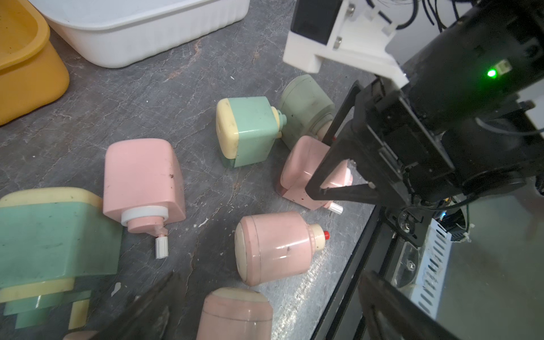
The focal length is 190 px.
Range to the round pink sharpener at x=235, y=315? about 130 millimetres
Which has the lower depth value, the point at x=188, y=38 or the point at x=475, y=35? the point at x=475, y=35
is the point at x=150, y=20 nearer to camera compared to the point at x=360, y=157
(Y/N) N
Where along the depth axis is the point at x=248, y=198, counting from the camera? about 261 millimetres
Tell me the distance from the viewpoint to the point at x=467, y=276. about 289 millimetres
